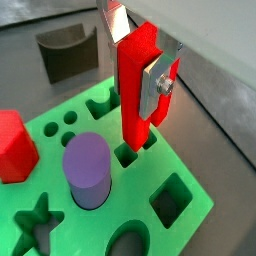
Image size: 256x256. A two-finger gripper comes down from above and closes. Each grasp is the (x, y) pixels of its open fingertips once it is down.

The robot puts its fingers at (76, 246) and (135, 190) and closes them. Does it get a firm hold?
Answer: No

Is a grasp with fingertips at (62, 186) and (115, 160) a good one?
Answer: Yes

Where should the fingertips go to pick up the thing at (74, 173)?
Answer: [[58, 186], [118, 163]]

